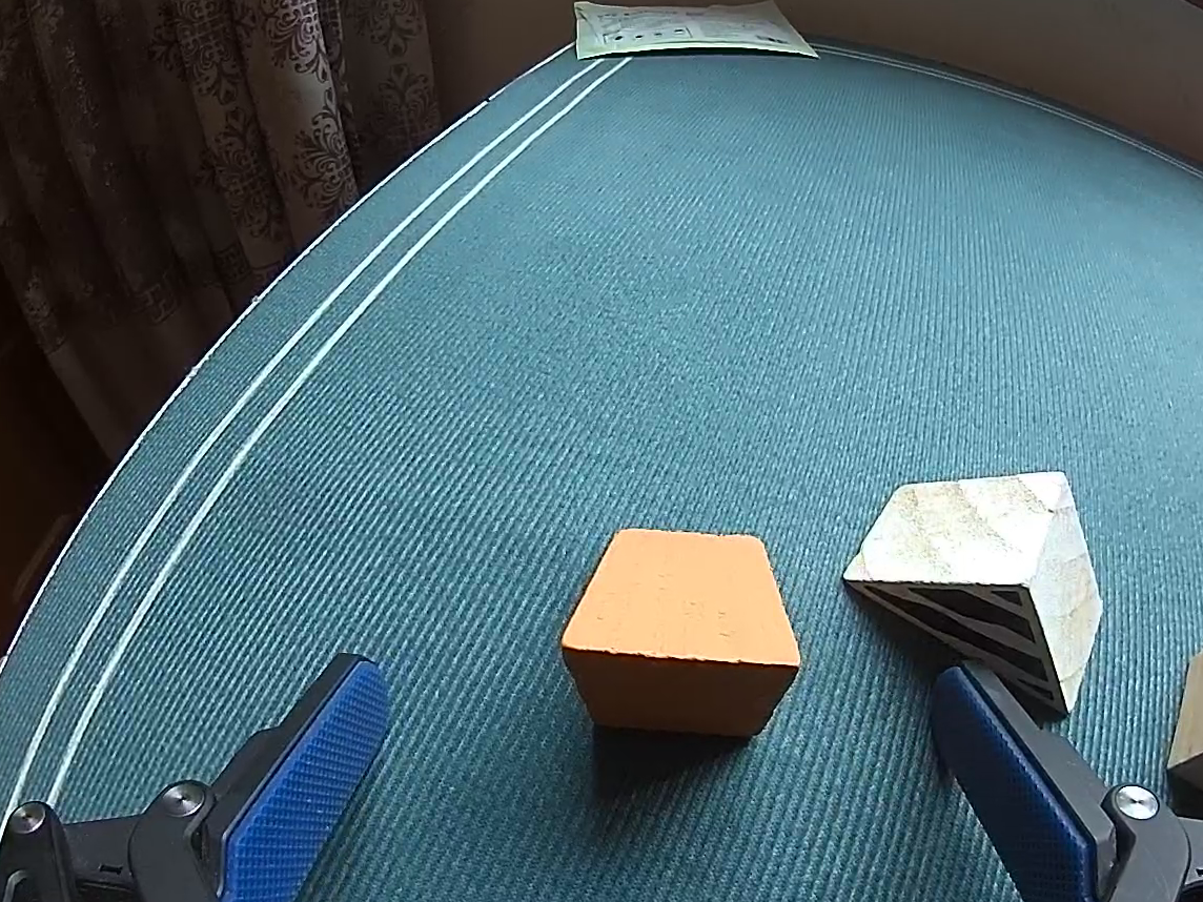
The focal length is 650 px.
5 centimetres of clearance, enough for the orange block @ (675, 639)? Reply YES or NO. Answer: YES
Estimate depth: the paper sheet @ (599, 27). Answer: Close to 34.3 centimetres.
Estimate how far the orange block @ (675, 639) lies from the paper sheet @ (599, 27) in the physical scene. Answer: ~40.2 centimetres
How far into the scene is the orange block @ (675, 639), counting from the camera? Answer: It's roughly 8.5 centimetres from the lens.
